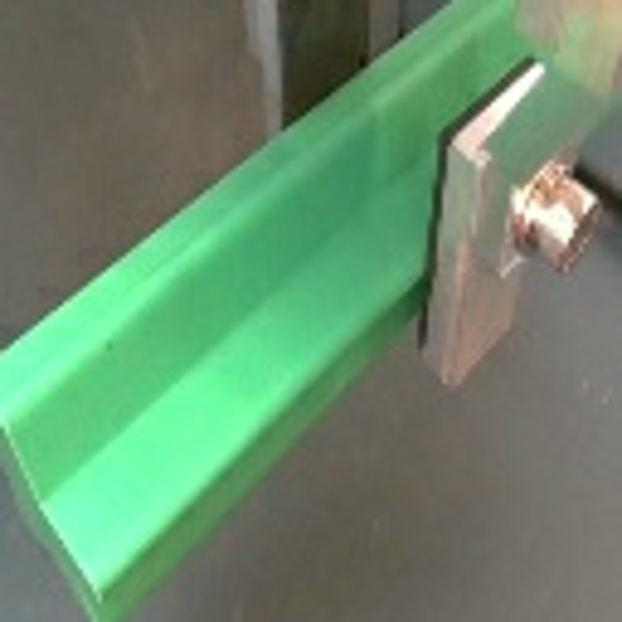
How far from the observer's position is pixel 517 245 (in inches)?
5.07

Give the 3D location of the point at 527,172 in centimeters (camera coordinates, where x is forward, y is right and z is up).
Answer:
(12.4, 3.5, 1.7)

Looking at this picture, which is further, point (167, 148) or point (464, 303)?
point (167, 148)

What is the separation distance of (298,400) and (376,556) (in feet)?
0.319

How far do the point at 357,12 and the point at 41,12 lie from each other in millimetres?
124

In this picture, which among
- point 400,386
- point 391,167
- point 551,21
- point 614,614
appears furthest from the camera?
point 400,386

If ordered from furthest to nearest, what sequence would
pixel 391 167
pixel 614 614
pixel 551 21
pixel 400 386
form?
pixel 400 386 > pixel 614 614 > pixel 391 167 > pixel 551 21

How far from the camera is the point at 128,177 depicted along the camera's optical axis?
0.251 m

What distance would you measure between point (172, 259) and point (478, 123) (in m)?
0.050

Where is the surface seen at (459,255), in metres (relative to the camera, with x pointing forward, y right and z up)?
(0.126, 0.025, 0.007)

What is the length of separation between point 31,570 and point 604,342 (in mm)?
184

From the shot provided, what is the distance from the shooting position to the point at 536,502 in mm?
217

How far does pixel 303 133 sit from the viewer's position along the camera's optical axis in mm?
133

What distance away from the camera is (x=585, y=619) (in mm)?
199

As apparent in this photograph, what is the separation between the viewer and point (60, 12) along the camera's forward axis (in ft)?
0.789

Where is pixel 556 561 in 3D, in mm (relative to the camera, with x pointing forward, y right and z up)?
(208, 69, -53)

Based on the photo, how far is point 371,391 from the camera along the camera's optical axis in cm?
23.7

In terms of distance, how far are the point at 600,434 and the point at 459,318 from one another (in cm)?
11.7

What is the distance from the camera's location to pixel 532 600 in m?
0.202

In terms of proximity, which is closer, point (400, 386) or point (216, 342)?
point (216, 342)

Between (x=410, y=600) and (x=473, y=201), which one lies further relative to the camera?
(x=410, y=600)

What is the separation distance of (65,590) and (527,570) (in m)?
0.127

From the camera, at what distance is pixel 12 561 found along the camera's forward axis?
0.684 ft
